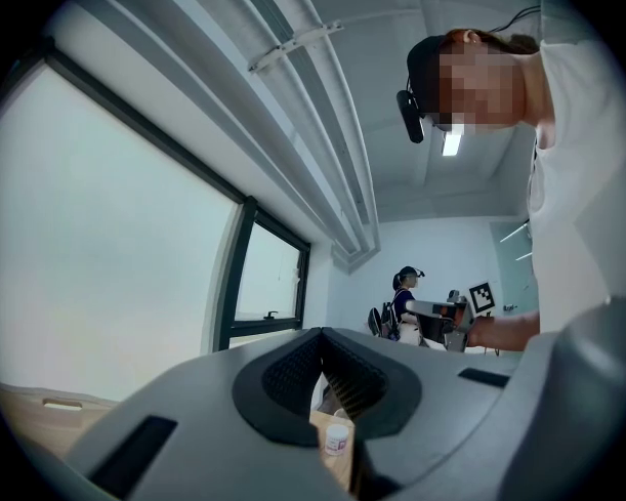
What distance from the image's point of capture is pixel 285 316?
4.661 feet

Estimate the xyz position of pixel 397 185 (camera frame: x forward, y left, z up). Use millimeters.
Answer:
(2649, -1614, 1256)

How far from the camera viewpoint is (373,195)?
1224 millimetres

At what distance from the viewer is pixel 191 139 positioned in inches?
22.58

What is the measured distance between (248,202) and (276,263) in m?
0.586

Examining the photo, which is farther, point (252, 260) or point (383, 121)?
point (383, 121)

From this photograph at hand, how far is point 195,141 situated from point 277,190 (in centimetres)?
54.6

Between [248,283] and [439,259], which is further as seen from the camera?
[439,259]

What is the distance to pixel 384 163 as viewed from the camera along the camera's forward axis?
2.234 m

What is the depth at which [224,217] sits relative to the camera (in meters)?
0.954

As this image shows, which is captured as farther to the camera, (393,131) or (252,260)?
(393,131)

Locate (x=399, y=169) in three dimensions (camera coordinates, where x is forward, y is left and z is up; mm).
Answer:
(2290, -1473, 1405)

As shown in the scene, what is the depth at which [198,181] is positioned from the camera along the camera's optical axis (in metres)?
0.777

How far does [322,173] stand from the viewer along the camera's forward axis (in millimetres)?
1084

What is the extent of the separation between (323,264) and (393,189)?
2.210 m

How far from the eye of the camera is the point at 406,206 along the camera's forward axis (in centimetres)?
244.6

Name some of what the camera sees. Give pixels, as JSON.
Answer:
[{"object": "tub", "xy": [336, 439]}]

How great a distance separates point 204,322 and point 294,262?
102.6 centimetres
